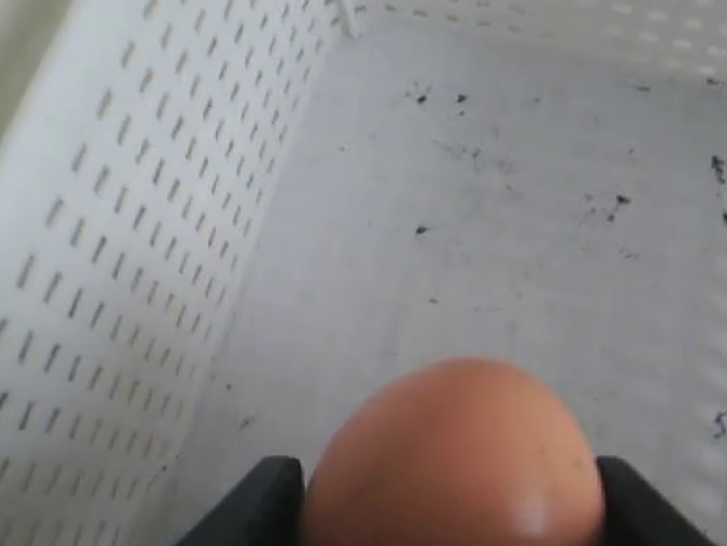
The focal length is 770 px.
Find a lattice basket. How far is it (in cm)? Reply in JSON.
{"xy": [255, 185], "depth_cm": 18.8}
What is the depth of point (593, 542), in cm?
9.8
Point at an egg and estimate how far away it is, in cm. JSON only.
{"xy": [452, 521], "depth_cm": 8.9}
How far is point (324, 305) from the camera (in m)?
0.191
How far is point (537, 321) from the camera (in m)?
0.188
